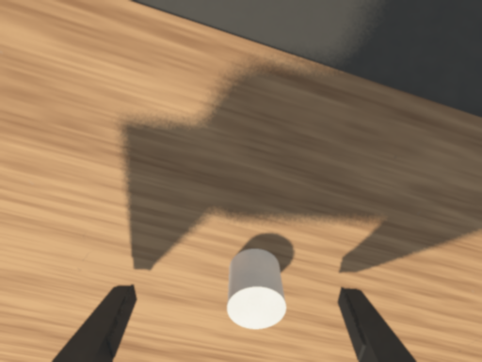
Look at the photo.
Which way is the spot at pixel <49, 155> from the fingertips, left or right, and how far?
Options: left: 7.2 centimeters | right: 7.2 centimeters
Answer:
left: 7.2 centimeters
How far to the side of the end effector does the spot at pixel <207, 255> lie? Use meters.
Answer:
left: 0.014 meters
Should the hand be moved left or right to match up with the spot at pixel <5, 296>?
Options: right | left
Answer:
left
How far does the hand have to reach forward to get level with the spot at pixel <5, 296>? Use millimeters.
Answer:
12 millimeters
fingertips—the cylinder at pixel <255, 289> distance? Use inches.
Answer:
0.7 inches
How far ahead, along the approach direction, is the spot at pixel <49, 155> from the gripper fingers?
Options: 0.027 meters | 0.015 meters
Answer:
0.015 meters
